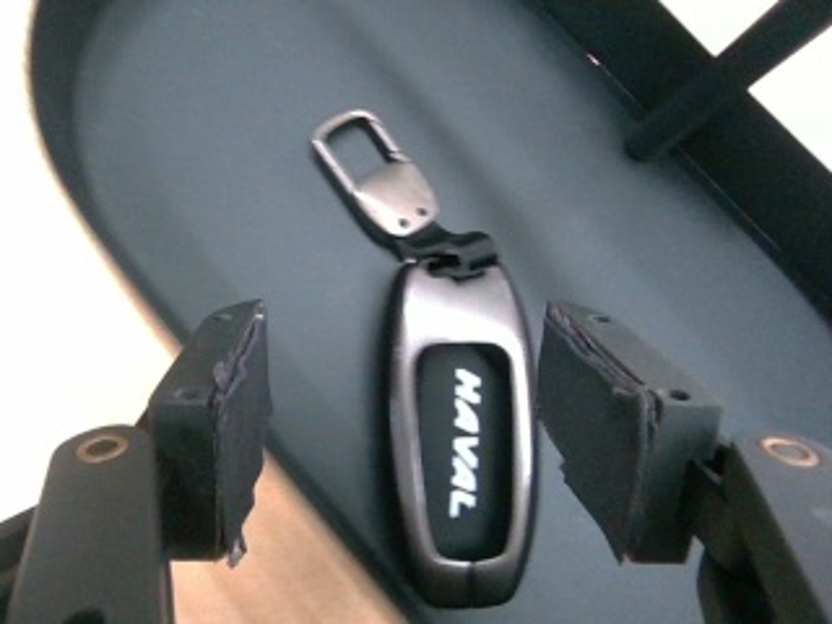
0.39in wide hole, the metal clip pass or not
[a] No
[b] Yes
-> [a] No
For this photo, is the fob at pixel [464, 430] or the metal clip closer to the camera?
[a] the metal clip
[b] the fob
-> [b] the fob
